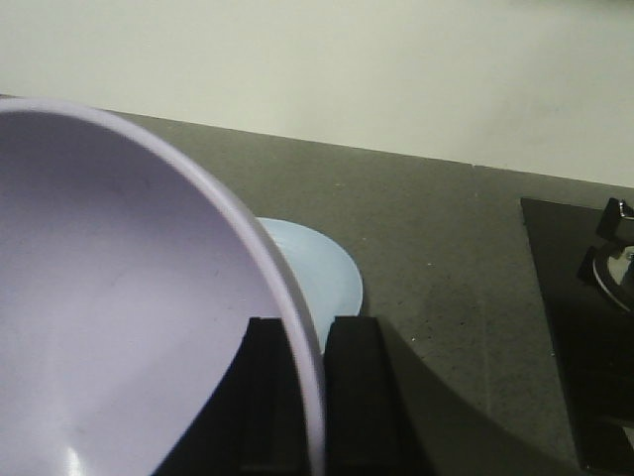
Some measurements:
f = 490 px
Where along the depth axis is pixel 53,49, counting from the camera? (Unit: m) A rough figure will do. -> 0.87 meters
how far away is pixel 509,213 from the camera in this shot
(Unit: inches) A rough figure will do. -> 25 inches
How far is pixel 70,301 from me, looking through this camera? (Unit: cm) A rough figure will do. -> 16 centimeters
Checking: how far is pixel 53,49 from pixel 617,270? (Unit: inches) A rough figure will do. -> 36 inches
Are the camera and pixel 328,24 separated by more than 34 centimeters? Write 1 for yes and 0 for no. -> 1
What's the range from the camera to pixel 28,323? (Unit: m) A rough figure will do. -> 0.16 meters
